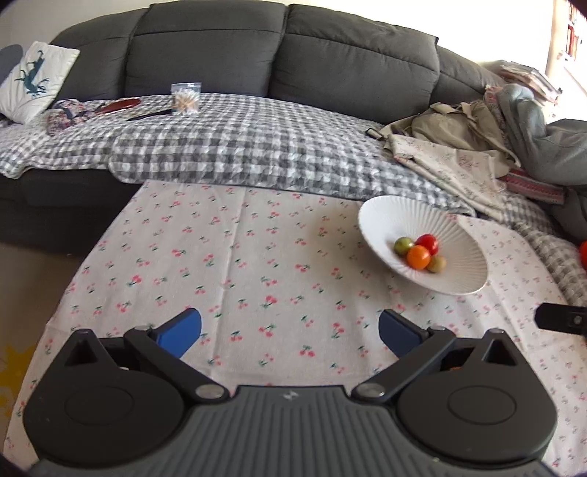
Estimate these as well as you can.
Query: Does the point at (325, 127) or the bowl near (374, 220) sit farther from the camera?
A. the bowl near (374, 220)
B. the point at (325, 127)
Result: B
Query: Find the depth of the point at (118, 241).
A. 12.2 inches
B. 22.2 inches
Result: A
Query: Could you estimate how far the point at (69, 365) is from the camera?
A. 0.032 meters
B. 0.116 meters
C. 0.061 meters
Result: C
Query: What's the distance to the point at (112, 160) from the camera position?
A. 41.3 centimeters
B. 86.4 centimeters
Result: A
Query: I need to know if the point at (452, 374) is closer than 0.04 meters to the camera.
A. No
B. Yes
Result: A
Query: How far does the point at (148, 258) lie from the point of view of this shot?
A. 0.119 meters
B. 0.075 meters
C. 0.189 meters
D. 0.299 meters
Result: D
